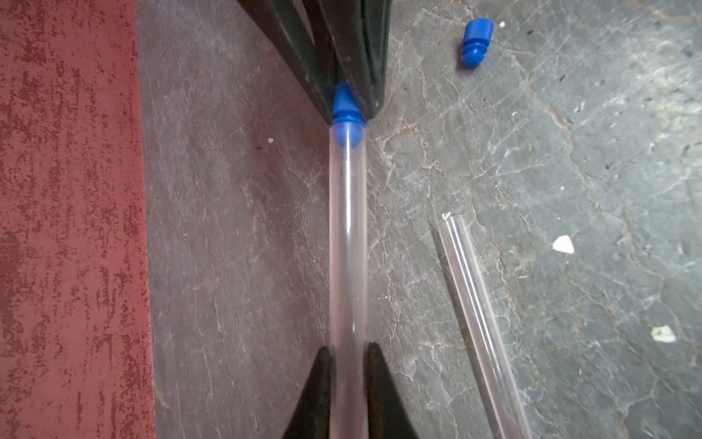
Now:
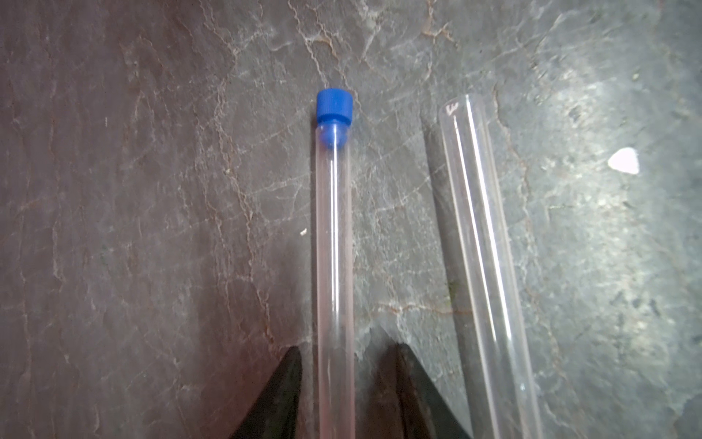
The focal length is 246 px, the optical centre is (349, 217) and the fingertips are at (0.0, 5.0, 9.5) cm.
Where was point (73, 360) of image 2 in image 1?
[236, 384]
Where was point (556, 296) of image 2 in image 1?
[532, 336]
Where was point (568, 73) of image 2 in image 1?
[518, 188]
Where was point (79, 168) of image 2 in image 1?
[225, 262]
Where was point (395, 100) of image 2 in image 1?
[410, 211]
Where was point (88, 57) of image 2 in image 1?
[222, 193]
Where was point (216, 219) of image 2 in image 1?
[311, 292]
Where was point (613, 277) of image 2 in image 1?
[567, 322]
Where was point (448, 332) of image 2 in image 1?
[465, 362]
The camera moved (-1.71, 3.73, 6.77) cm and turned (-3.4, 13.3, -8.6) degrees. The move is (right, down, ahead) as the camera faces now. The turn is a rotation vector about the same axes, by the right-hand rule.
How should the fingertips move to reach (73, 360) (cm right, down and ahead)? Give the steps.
Same point in image 1: (236, 384)
Lens distortion: small
Corrected for the turn = (236, 384) rotated by (3.4, -13.3, 8.6) degrees = (136, 363)
Disparity in x = 136 - 73 = 63 px
Pixels from centre = 136 - 349 = -213 px
Depth = (focal length * move right - pixels from centre * move ahead) / disparity = (246 * (-1.71) - (-213) * 6.77) / 63 = (-420.66 - (-1442.01)) / 63 = 1021.35 / 63 = 16.2 cm
Right of the camera: about -18.3 cm
Down from the camera: about 8.8 cm
Offset = (right, down, depth) - fingertips = (-18.3, 8.8, 16.2) - (0.0, 5.0, 9.5) = (-18.3, 3.8, 6.7) cm
Is that point where the fingertips would close? no
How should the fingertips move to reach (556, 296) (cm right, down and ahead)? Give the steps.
Same point in image 1: (532, 336)
Lens distortion: small
Corrected for the turn = (532, 336) rotated by (3.4, -13.3, 8.6) degrees = (437, 324)
Disparity in x = 437 - 556 = -119 px
Pixels from centre = 437 - 349 = 88 px
Depth = (focal length * move right - pixels from centre * move ahead) / disparity = (246 * (-1.71) - 88 * 6.77) / (-119) = (-420.66 - 595.76) / (-119) = -1016.42 / (-119) = 8.5 cm
Right of the camera: about 7.1 cm
Down from the camera: about 2.6 cm
Offset = (right, down, depth) - fingertips = (7.1, 2.6, 8.5) - (0.0, 5.0, 9.5) = (7.1, -2.4, -1.0) cm
Is that point where the fingertips would close? no
